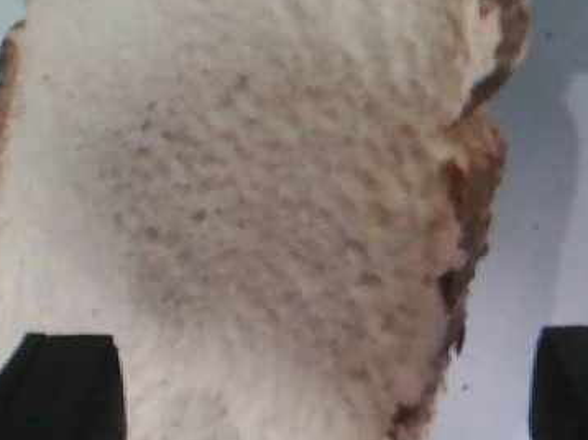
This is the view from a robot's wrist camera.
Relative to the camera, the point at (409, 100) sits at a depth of 12.2 cm.
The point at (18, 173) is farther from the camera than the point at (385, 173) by 4.2 cm.
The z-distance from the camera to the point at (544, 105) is 15.4 cm.
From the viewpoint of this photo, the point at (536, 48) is 15.2 cm away.
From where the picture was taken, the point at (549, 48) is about 15.1 cm away.
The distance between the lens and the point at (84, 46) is 15.4 cm.
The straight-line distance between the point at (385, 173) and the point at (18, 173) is 8.2 cm.
